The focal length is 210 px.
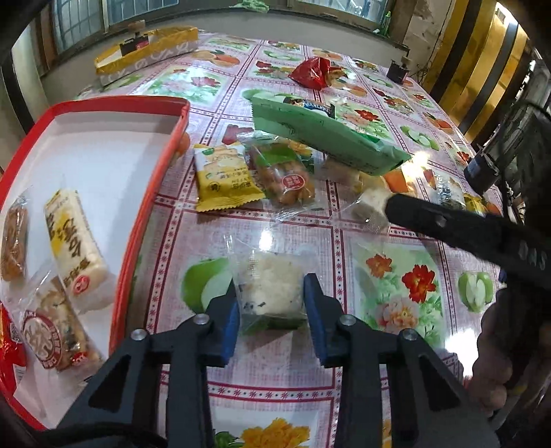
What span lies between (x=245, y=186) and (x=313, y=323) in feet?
0.345

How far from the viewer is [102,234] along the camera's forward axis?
108 millimetres

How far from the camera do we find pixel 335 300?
0.094 metres

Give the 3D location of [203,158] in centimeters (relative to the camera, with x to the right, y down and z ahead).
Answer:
(-5.6, -5.5, 15.7)

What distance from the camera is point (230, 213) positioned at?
15.4cm

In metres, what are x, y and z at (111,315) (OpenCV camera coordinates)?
(-0.095, 0.052, 0.089)

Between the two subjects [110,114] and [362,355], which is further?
[110,114]

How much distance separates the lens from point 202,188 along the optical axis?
147mm

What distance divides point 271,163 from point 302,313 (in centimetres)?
11.2

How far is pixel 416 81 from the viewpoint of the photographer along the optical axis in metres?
0.942

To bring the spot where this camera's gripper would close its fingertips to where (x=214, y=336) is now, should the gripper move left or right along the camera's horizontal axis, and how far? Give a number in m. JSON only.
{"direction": "left", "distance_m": 0.023}

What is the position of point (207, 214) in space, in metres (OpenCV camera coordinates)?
(-0.048, -0.009, 0.151)

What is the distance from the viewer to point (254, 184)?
0.156 metres

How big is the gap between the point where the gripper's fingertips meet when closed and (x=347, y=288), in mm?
52

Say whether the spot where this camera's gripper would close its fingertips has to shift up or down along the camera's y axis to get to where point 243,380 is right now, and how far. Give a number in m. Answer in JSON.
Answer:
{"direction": "down", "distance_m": 0.054}

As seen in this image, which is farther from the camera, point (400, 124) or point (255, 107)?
point (400, 124)

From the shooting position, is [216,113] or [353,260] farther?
[216,113]

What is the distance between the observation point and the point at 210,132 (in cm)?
19.3

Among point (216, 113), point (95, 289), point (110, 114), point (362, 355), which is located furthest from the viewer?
point (216, 113)

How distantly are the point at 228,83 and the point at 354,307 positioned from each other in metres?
0.310

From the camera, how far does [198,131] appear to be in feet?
0.619

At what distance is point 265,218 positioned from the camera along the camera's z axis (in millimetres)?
155

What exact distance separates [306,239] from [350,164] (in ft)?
0.250

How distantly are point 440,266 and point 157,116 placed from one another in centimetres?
29.9

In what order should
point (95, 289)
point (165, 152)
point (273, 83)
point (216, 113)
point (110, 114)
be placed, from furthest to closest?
point (273, 83)
point (216, 113)
point (110, 114)
point (165, 152)
point (95, 289)

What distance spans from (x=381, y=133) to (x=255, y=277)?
0.829 ft

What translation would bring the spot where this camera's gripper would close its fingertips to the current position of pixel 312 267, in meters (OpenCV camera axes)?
(0.027, -0.008, 0.010)
